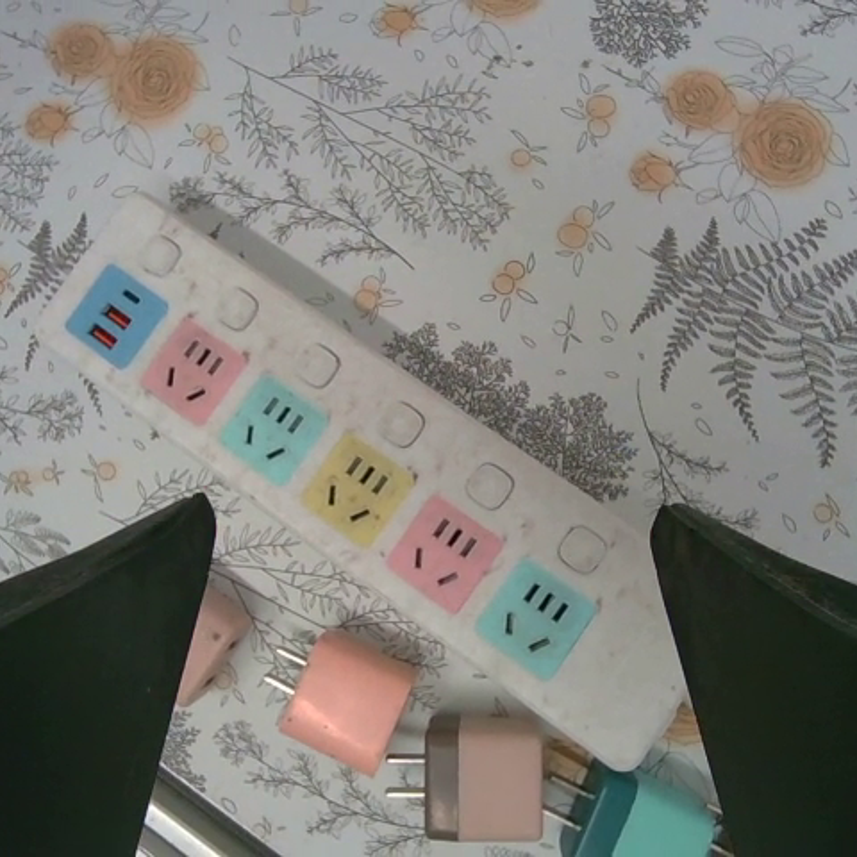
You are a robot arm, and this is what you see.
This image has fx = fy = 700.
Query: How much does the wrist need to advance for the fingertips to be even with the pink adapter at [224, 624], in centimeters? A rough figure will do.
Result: It's 4 centimeters.
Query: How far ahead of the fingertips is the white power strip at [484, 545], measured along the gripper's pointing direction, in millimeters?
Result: Estimated 56 millimeters.
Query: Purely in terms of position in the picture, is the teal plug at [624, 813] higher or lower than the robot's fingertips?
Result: The teal plug at [624, 813] is lower in the picture.
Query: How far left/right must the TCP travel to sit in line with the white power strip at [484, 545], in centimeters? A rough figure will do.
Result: 2 centimeters to the right, roughly.
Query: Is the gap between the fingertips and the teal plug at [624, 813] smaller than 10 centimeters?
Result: No
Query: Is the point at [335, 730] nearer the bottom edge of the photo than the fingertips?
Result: Yes.
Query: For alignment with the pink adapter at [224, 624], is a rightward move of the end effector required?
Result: No
